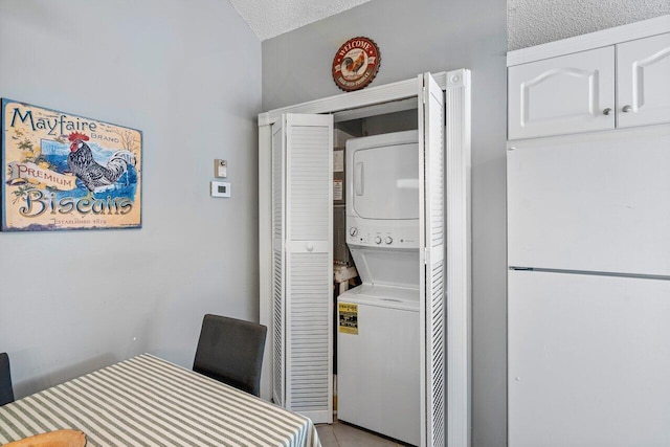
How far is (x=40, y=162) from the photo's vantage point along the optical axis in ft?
4.77

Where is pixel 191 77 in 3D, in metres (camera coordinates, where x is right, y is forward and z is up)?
(-0.90, 2.08, 0.91)

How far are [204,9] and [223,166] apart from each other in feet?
3.31

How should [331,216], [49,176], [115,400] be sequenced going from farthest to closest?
1. [331,216]
2. [49,176]
3. [115,400]

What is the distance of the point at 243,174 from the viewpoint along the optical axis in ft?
7.99

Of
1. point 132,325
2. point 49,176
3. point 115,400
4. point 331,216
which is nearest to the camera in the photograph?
point 115,400

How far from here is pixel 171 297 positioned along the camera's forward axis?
6.52ft

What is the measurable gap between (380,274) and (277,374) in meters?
0.99

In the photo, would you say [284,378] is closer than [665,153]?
No

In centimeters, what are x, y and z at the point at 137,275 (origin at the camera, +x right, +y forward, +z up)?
(-108, 182, -29)

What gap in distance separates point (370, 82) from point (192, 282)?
5.62 ft

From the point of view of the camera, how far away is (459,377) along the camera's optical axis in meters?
1.78

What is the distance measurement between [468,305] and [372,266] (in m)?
0.72

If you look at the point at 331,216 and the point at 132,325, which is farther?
the point at 331,216

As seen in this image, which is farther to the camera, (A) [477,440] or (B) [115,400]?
(A) [477,440]

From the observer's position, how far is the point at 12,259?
1384 mm

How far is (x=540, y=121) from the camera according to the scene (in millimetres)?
1500

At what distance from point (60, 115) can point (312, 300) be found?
5.33 feet

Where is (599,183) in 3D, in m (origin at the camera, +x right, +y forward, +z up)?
(1.09, 1.37, 0.16)

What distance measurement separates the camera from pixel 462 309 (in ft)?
5.86

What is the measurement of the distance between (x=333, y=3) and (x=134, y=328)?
2.35m

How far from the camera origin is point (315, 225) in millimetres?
2170

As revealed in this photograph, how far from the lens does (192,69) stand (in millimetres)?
2082
